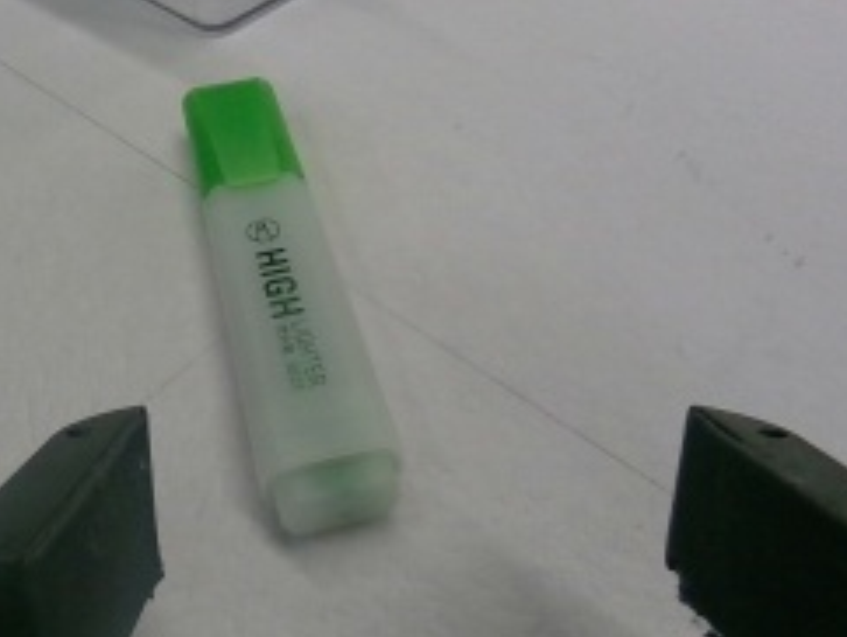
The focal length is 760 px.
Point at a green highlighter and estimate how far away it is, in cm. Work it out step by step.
Position in the image: (295, 327)
Opposite edges: (218, 321), (344, 291)
Span in pixels = √((344 − 218)² + (321 − 291)²) = 130 px
True span ≈ 2.7 cm
Depth = focal length × true span ÷ span in pixels = 760 × 2.7 ÷ 130 = 15.8 cm
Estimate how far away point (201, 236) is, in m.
0.18
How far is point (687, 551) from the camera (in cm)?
9.4
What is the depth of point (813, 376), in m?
0.15
